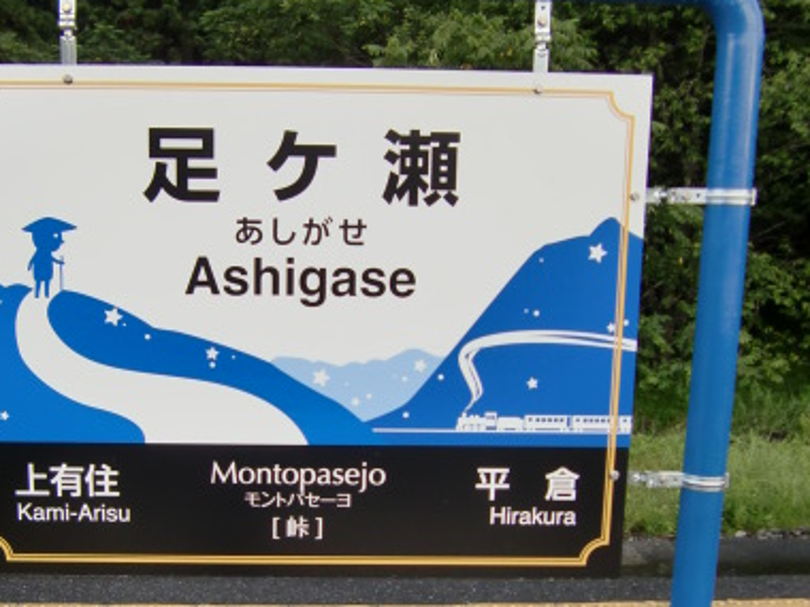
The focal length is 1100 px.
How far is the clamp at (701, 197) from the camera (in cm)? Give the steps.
Opposite edges: (645, 196), (756, 198)
Actual span ≈ 19.6 cm
Apparent span = √((756 - 645)² + (198 - 196)²) = 111 px
Distance = focal length × actual span / apparent span = 1100 × 19.6 / 111 = 194.2 cm
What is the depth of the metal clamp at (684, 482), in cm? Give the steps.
Opposite edges: (628, 479), (728, 483)
Actual span ≈ 18.7 cm
Apparent span = √((728 - 628)² + (483 - 479)²) = 100 px
Distance = focal length × actual span / apparent span = 1100 × 18.7 / 100 = 205.7 cm
